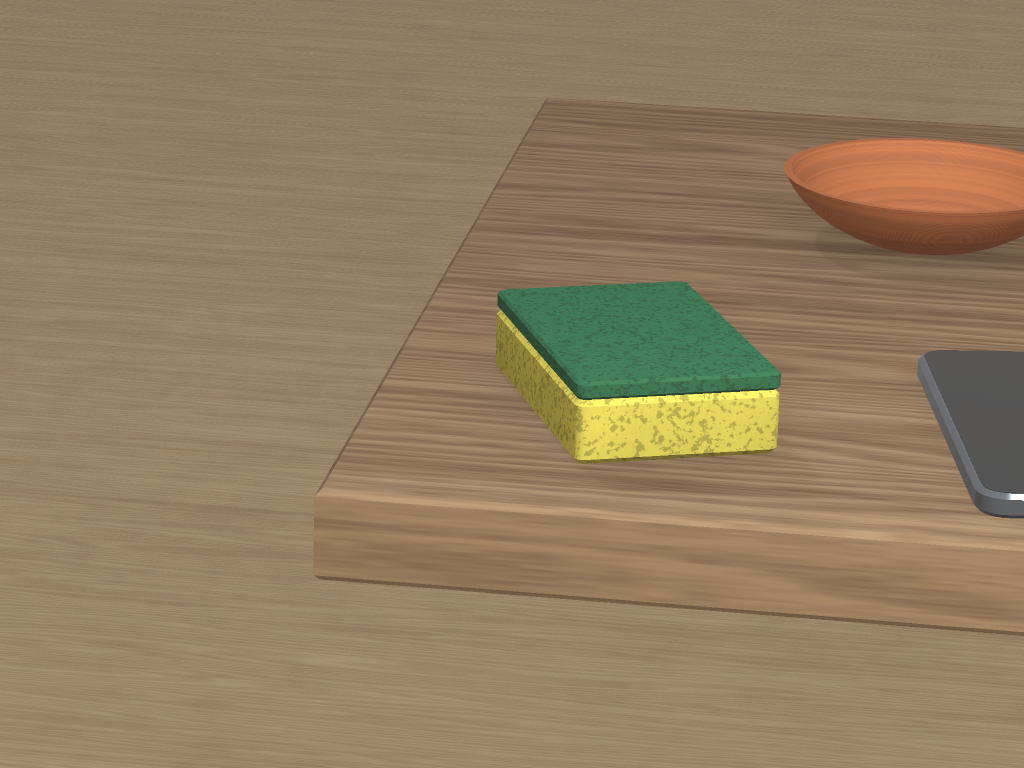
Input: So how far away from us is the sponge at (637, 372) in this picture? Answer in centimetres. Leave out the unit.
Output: 120
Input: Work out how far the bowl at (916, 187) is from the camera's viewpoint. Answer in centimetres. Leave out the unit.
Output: 150
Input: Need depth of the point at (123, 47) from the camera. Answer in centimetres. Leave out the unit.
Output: 536
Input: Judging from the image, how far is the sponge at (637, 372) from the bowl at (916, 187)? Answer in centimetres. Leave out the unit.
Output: 33
